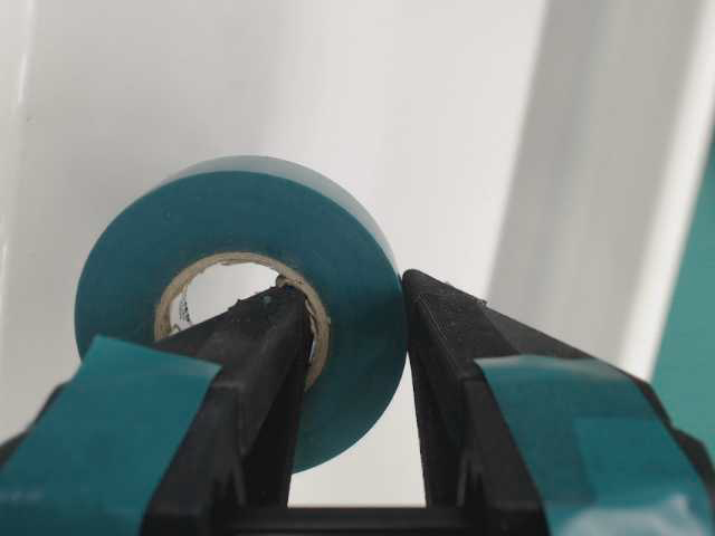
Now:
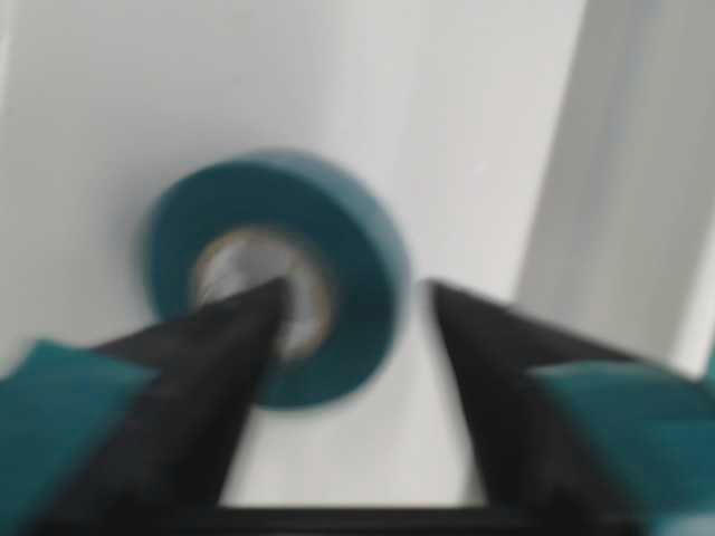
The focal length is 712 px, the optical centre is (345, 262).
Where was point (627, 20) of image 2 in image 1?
[587, 28]
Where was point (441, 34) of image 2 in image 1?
[421, 43]
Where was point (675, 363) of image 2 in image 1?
[630, 332]
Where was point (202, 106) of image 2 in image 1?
[207, 110]
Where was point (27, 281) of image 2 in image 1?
[50, 271]
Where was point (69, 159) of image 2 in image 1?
[88, 159]
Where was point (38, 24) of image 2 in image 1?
[60, 38]
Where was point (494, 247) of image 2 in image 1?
[472, 234]
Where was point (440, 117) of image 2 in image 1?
[421, 118]
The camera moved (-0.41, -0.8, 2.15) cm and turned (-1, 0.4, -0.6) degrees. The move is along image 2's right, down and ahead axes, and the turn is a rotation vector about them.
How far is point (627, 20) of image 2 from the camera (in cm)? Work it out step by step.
Same point in image 1: (587, 28)
Lens distortion: small
Without the rotation = (587, 28) rotated by (1, -0.4, 0.6) degrees = (585, 17)
Shift in x = 585 - 627 = -42 px
Pixels from centre = 585 - 345 = 240 px
Depth = (focal length × move right - pixels from centre × move ahead) / shift = (712 × (-0.41) - 240 × 2.15) / (-42) = (-291.92 - 516) / (-42) = -807.92 / (-42) = 19.2 cm
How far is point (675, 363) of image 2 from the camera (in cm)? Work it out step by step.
Same point in image 1: (630, 332)
Lens distortion: small
Without the rotation = (630, 332) rotated by (1, -0.4, 0.6) degrees = (623, 322)
Shift in x = 623 - 675 = -52 px
Pixels from centre = 623 - 345 = 278 px
Depth = (focal length × move right - pixels from centre × move ahead) / shift = (712 × (-0.41) - 278 × 2.15) / (-52) = (-291.92 - 597.7) / (-52) = -889.62 / (-52) = 17.1 cm
